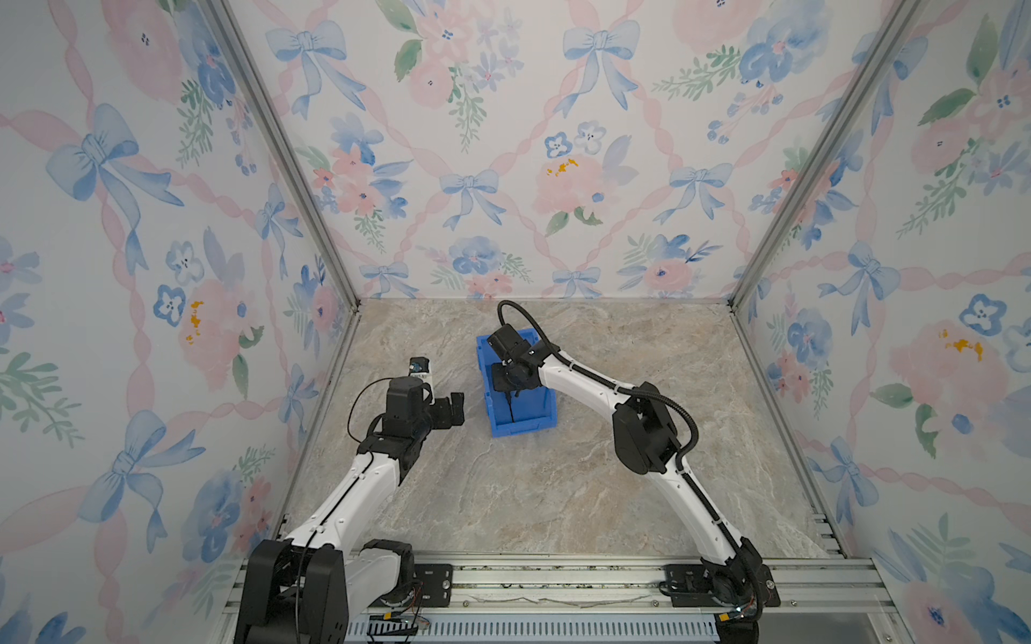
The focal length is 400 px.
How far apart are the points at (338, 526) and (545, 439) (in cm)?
55.1
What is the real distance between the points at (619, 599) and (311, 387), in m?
0.862
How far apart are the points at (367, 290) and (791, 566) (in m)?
1.254
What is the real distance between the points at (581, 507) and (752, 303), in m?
0.803
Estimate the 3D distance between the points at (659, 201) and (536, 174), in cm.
31.8
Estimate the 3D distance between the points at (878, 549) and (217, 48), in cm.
154.0
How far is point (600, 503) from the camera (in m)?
0.857
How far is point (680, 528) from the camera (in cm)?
82.5
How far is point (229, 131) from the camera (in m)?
0.746
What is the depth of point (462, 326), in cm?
116.5
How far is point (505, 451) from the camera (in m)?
0.929
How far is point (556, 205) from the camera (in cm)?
102.4
